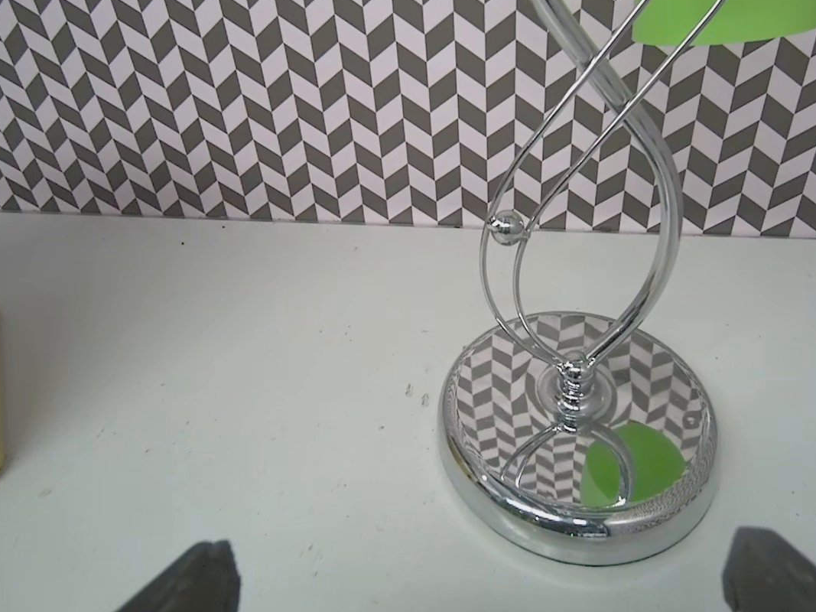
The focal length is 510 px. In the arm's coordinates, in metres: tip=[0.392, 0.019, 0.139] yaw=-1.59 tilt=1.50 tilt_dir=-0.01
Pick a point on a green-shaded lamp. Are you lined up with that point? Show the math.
Green-shaded lamp: pixel (575, 439)
Going straight down, the gripper lands: below the picture
Gap right in the picture ≈ 0.065 m
Gap up in the picture ≈ 0.119 m
Picture right, in the arm's axes = (cos(yaw), sin(yaw)) = (cos(-1.59), sin(-1.59)) = (-0.019, -1.000)
Picture up, in the arm's axes = (-sin(yaw), cos(yaw)) = (1.000, -0.019)
Move = gap right × picture right + gap up × picture up = 0.065 × (-0.019, -1.000) + 0.119 × (1.000, -0.019) = (0.118, -0.067) m
Goal = tip + move = (0.392, 0.019) + (0.118, -0.067) = (0.510, -0.048) m
Length of the move = √(0.118² + (-0.067)²) = 0.136 m
Lined up (within 0.02 m)? 0.136 ≥ 0.02, so no
